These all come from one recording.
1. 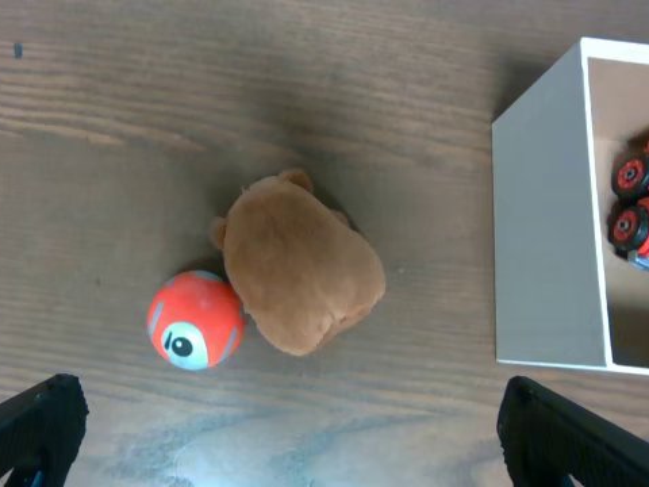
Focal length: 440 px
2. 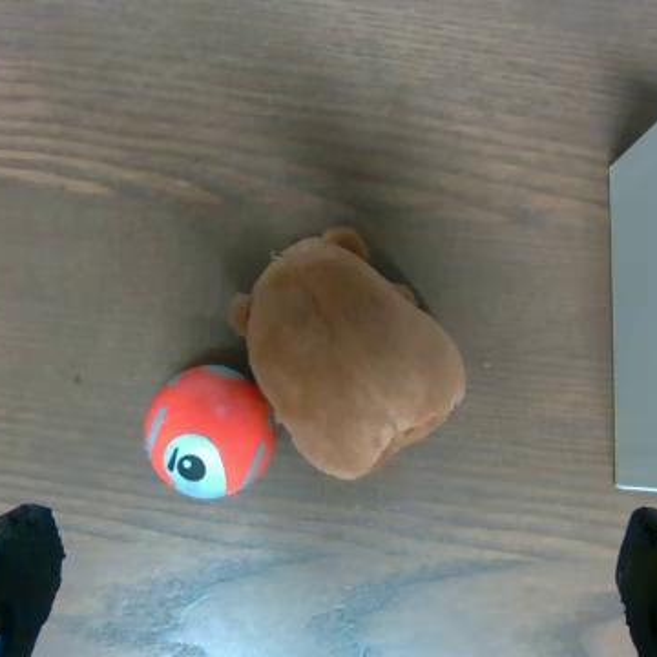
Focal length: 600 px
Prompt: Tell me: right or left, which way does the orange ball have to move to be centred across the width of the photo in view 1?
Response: Right.

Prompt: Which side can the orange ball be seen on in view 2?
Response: Left.

